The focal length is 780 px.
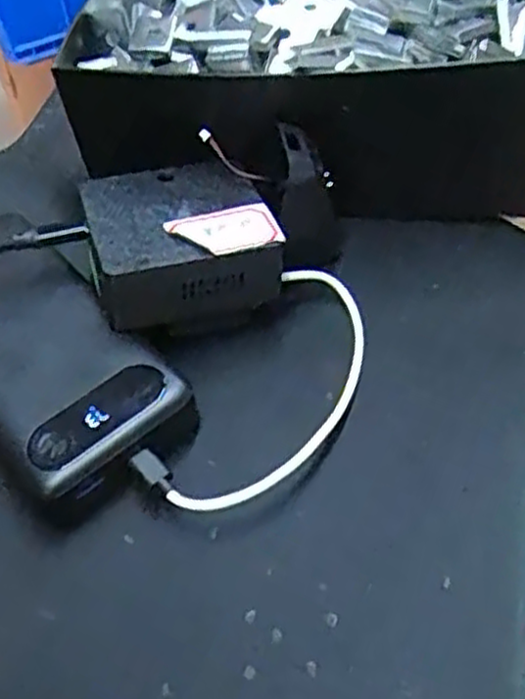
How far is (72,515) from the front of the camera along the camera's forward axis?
0.306 metres

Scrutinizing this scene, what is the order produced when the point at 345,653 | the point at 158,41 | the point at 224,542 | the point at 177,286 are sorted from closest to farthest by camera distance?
the point at 345,653
the point at 224,542
the point at 177,286
the point at 158,41

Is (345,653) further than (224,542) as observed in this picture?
No

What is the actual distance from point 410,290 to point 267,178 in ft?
0.279

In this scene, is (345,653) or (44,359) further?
(44,359)

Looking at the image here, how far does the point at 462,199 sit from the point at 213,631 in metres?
0.230

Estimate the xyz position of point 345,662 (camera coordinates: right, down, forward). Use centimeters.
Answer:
(2.7, 10.2, 26.6)

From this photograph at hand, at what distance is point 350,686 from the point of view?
10.28 inches

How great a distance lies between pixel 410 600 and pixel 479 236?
0.602ft

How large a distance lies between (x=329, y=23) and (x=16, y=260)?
18.8 centimetres

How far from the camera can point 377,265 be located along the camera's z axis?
0.381 metres

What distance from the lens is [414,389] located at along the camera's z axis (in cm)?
33.1

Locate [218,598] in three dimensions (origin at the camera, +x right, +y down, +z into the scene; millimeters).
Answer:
(-15, 88, 283)

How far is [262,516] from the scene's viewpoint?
0.301m

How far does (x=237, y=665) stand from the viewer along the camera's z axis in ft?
0.881

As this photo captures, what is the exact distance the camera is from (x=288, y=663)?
0.876ft

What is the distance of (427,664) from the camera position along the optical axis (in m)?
0.263

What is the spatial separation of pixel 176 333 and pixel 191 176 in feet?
0.251

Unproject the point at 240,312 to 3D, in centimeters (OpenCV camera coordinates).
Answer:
(-1.0, -1.7, 34.9)

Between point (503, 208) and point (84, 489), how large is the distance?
0.766 ft

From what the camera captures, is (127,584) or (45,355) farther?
(45,355)

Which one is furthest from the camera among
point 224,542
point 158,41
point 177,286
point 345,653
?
point 158,41

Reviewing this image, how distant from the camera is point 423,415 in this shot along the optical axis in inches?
12.73
